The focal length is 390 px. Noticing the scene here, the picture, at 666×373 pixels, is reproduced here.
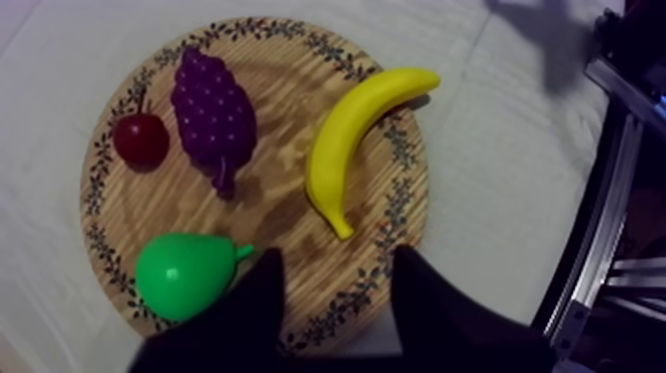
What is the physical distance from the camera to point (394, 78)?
0.30 meters

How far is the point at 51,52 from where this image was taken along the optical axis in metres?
0.38

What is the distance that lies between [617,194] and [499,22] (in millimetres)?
224

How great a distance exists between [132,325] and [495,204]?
34.3cm

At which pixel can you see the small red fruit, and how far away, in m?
(142, 139), 0.306 m

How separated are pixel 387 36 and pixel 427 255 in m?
0.22

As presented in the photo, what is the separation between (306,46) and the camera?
0.35m

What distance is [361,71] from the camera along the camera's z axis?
33.8cm

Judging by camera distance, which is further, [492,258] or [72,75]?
[72,75]

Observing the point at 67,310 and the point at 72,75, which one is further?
the point at 72,75

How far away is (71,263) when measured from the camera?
319mm

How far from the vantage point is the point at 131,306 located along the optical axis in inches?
11.87

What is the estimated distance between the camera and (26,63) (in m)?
0.37

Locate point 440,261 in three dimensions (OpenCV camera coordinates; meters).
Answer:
(0.091, 0.060, 0.310)

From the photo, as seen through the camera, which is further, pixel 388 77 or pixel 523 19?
pixel 523 19

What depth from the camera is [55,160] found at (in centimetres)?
34.5

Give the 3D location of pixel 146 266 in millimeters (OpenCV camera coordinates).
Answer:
(-141, 58, 262)

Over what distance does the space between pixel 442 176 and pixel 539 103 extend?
0.14 metres

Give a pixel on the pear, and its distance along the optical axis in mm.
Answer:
(183, 275), 262 mm
